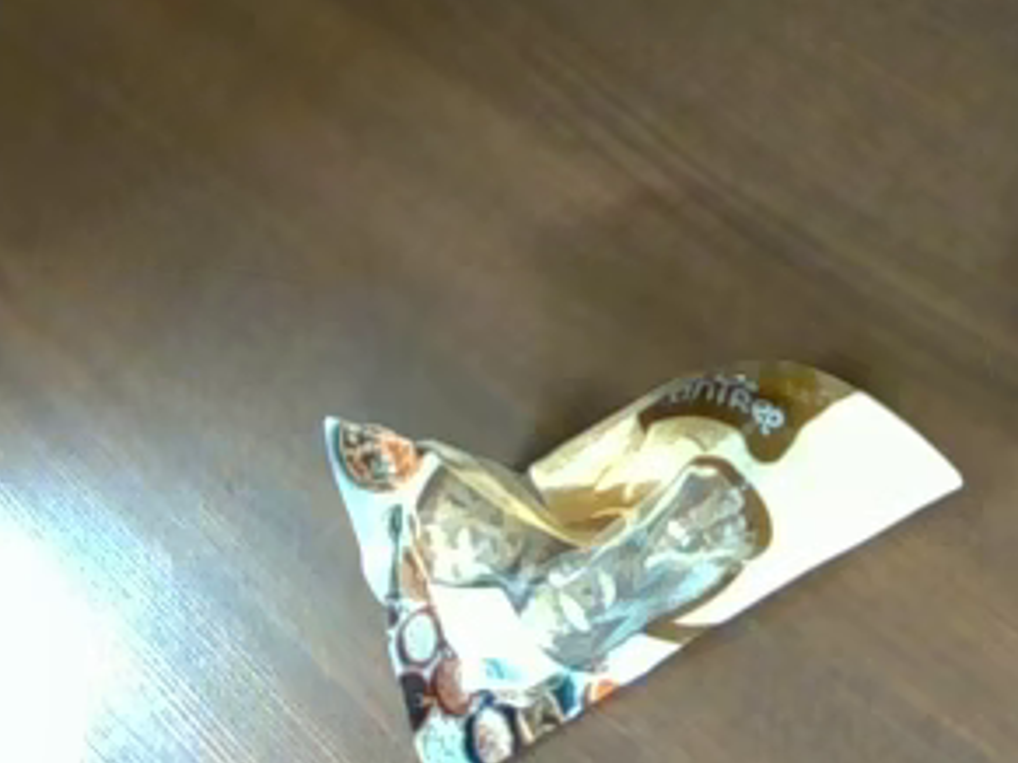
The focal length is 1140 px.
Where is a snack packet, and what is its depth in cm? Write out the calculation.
Position in the image: (554, 572)
Edges: (387, 605), (927, 446)
Apparent size = sqrt((927 - 387)^2 + (605 - 446)^2) = 563 px
True size ≈ 19.8 cm
Depth = focal length * true size / apparent size = 1140 * 19.8 / 563 = 40.1 cm
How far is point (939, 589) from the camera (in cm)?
40.5
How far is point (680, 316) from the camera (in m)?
0.455
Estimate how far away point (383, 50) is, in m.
0.521
